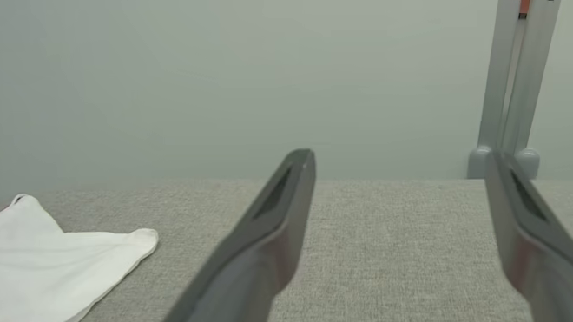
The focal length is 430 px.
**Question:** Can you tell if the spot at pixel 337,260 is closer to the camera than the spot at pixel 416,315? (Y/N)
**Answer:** N

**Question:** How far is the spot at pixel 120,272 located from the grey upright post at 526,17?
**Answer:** about 0.526 meters

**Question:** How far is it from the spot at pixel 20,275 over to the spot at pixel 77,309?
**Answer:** about 0.039 meters

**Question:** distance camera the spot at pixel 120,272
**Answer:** about 0.277 meters

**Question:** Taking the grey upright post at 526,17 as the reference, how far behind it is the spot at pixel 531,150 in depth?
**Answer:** about 0.090 meters

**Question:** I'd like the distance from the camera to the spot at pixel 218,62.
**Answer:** about 0.616 meters

